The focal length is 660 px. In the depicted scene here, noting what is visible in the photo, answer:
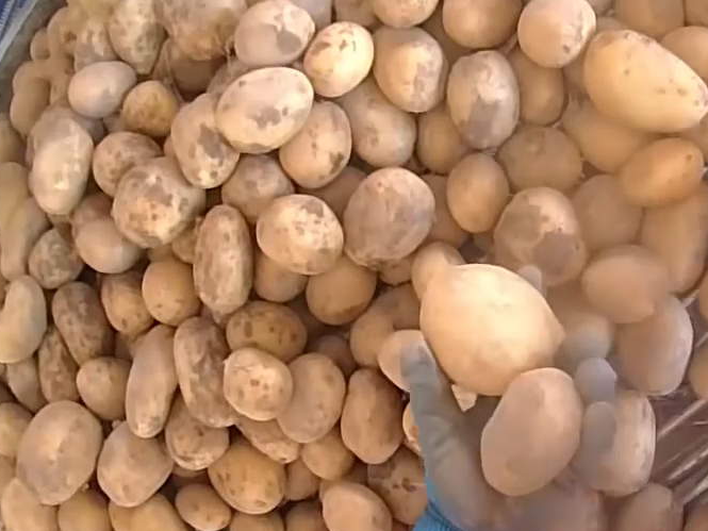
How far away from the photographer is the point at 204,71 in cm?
53.2

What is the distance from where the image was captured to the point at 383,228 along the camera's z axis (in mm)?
438

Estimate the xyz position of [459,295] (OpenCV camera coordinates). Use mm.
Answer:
(58, 16, 355)

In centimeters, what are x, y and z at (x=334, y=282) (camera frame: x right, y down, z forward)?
(-1.5, 1.2, 48.6)

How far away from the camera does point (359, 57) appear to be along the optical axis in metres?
0.434

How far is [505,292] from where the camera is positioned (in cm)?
35.0

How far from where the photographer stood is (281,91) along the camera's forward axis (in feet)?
1.383

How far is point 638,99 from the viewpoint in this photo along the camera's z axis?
0.370 meters

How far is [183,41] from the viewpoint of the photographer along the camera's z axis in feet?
1.595

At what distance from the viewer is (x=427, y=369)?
0.355 meters

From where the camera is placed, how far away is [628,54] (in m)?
0.364

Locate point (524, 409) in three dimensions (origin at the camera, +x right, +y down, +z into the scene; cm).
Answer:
(8.2, 7.1, 30.8)
